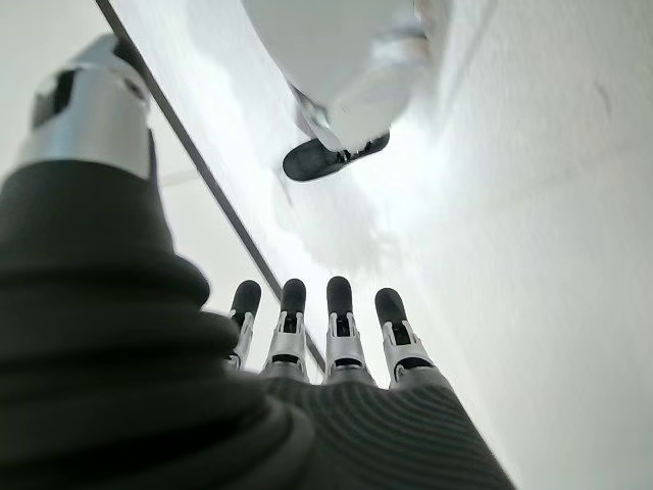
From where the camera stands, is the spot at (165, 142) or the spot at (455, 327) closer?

That would be the spot at (165, 142).

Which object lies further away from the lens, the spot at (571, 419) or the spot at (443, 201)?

That's the spot at (571, 419).

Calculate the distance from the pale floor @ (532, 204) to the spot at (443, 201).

approx 12.9 centimeters

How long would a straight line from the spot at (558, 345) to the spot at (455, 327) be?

17.1 centimeters or so.

